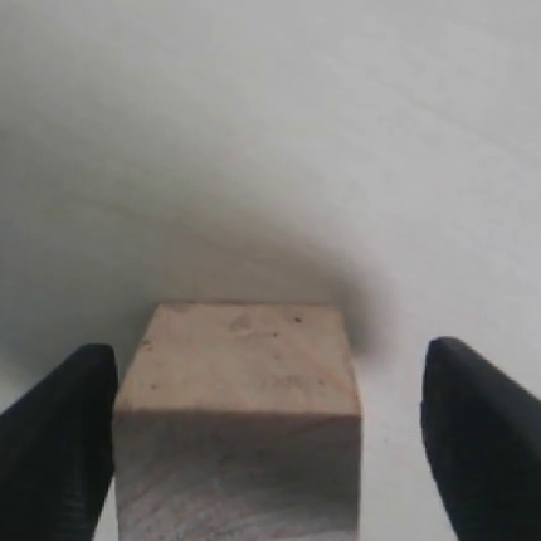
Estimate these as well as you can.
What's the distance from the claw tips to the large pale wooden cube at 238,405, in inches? 1.0
